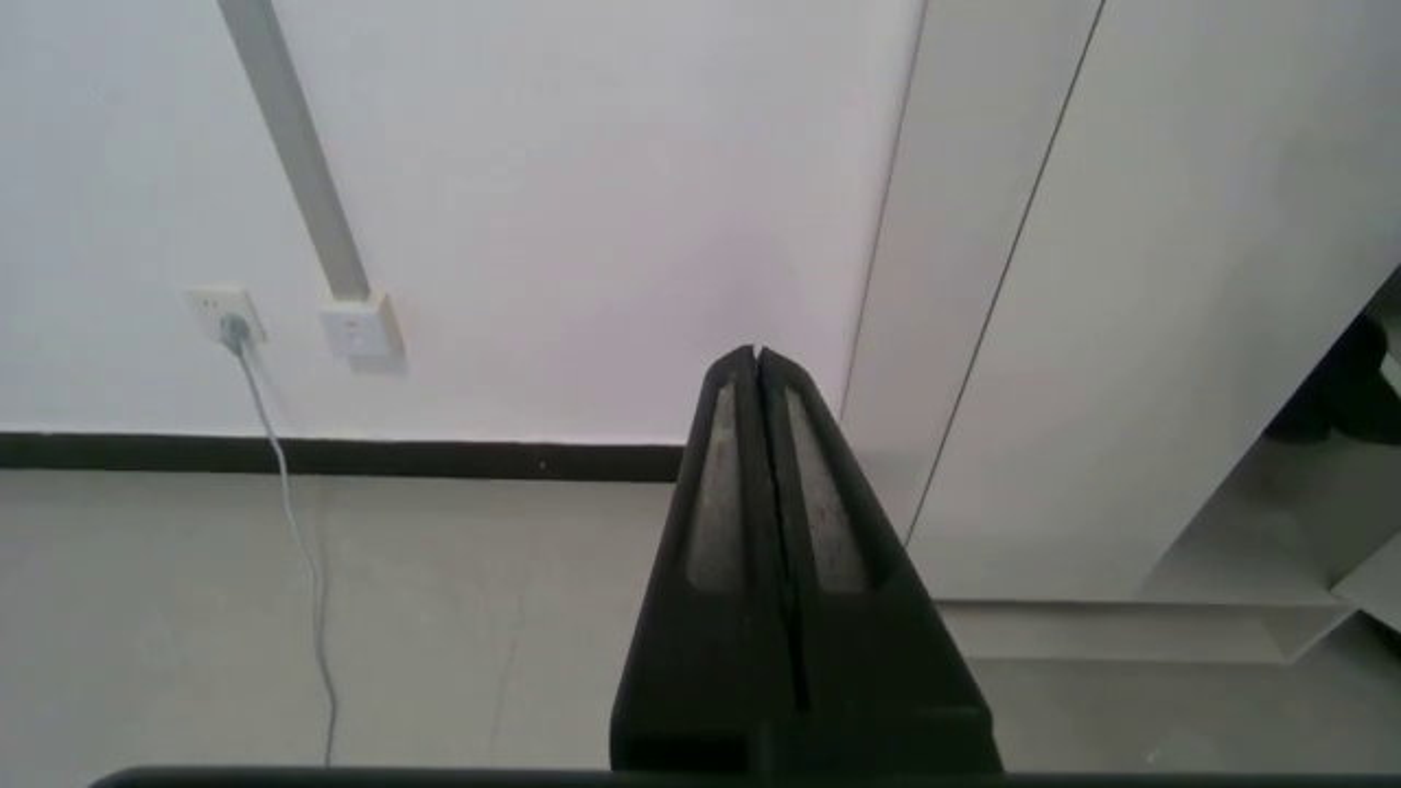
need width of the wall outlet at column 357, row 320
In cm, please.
The real width of the wall outlet at column 357, row 320 is roughly 6.4cm.
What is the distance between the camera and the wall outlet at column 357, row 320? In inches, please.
The wall outlet at column 357, row 320 lies at roughly 25.7in from the camera.
